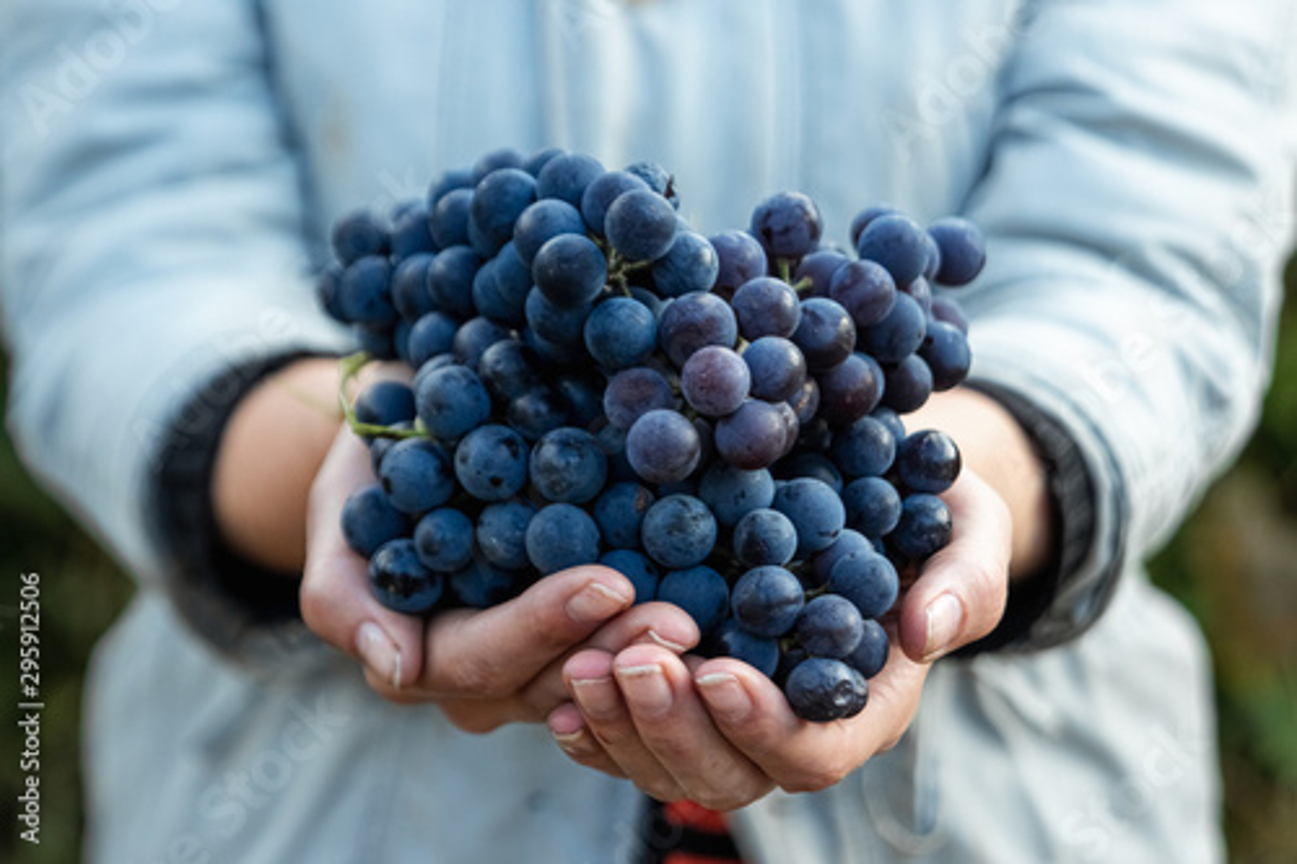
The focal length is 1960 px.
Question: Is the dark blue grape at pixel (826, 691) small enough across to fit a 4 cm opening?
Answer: yes

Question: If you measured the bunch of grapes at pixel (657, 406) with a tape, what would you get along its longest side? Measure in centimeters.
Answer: 17.7 cm

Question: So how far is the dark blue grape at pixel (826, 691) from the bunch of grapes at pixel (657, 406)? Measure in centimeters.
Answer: 8.7 cm

